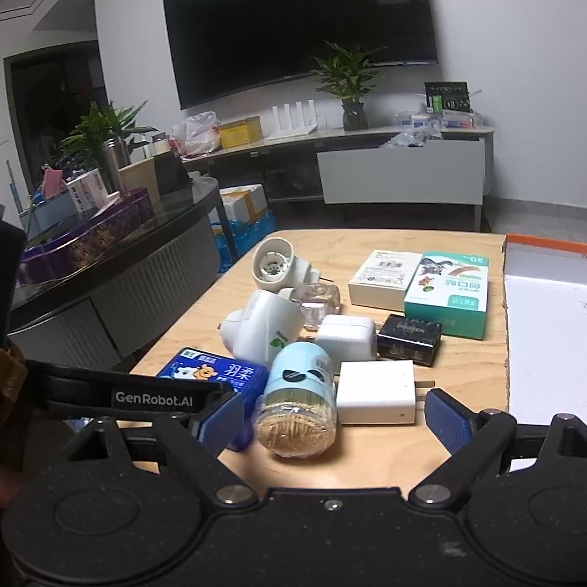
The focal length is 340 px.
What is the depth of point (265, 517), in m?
0.051
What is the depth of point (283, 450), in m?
0.182
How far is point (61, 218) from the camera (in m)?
0.504
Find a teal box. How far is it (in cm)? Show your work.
Location: (449, 287)
Endpoints: (407, 289), (487, 298)
Span in the image = sqrt((487 - 407)^2 + (298 - 289)^2) = 81 px
Actual span ≈ 6.8 cm
Depth = focal length * actual span / span in the image = 340 * 6.8 / 81 = 28.5 cm
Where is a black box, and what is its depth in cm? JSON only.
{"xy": [403, 339], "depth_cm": 24.9}
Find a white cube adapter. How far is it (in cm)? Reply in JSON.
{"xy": [375, 392], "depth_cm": 20.4}
